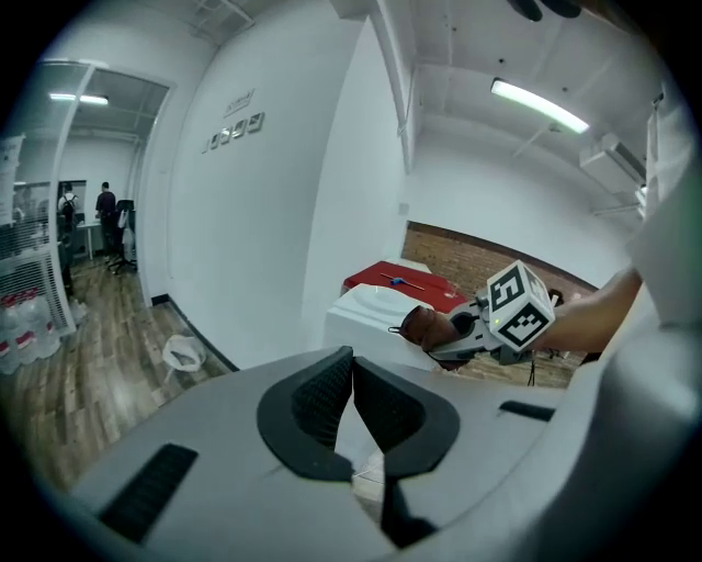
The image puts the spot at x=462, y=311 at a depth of 10.0 in.
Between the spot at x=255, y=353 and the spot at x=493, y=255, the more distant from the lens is the spot at x=493, y=255.
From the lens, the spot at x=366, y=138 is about 26.5 in away.
